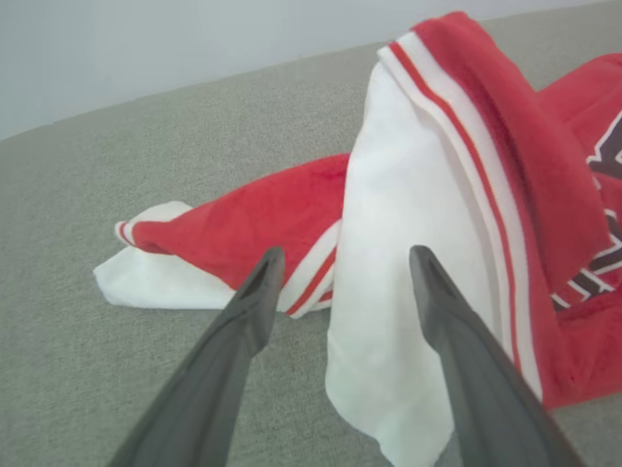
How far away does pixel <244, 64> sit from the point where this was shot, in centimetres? 51.0
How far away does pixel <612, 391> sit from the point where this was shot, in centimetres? 11.6
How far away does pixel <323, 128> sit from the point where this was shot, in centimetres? 24.8
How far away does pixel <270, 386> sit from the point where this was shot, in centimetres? 14.9
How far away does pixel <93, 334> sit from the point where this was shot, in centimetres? 17.7
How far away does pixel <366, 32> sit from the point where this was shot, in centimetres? 50.4
